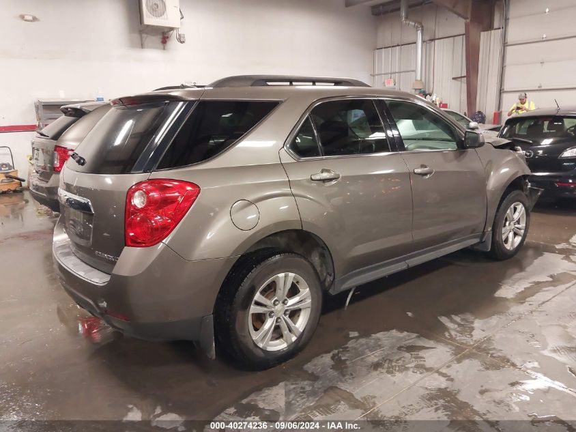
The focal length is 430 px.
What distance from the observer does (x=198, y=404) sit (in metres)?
2.22

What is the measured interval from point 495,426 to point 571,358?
2.87ft

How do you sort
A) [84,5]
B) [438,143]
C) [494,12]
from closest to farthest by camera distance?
[438,143] → [84,5] → [494,12]

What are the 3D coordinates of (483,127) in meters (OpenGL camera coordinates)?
(4.29, 1.93, -9.54)

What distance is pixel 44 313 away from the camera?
330 centimetres

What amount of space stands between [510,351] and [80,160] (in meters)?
2.79

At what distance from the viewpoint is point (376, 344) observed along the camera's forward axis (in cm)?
273

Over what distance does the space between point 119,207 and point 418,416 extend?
176cm

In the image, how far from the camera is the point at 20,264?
440 centimetres

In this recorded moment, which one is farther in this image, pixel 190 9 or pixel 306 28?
pixel 306 28

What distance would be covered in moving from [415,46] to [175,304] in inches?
556

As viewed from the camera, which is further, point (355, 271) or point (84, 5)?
point (84, 5)

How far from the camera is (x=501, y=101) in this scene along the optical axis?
12.1m

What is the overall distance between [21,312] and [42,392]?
1.23 meters

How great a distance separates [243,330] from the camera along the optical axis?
2.30m

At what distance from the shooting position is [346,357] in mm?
2595

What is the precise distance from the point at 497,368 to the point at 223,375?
5.07 feet

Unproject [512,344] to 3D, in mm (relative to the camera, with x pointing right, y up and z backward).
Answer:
(1388, -796, -2682)

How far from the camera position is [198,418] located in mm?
2127

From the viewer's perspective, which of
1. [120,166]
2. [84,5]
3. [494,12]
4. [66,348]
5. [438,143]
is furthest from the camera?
[494,12]

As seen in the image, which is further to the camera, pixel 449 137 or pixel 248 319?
pixel 449 137

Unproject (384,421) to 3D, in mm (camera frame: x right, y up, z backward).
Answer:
(459, -976, -2066)

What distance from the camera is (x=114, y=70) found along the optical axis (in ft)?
32.7
